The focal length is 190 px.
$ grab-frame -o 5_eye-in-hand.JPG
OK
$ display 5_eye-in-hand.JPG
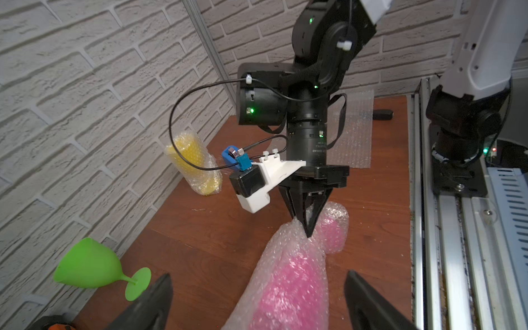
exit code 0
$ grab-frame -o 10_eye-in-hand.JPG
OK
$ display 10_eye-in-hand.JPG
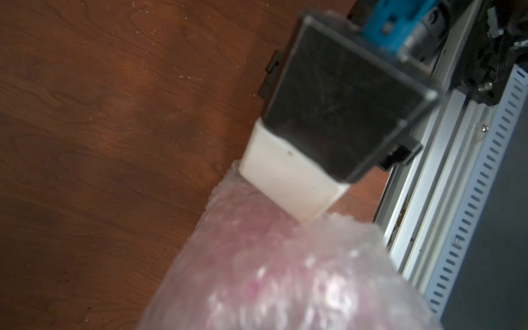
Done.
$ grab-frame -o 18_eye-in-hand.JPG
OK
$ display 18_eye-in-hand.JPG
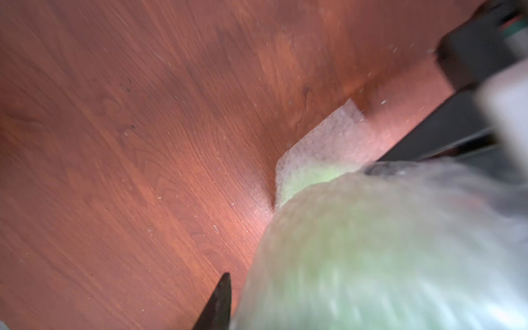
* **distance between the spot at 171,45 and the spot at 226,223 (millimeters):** 186
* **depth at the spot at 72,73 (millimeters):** 188
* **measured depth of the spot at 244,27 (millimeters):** 174
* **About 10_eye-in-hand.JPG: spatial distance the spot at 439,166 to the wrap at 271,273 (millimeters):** 300
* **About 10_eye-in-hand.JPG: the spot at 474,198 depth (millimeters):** 256
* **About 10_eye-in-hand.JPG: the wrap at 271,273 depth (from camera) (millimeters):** 52
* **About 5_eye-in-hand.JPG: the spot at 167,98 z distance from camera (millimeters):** 684
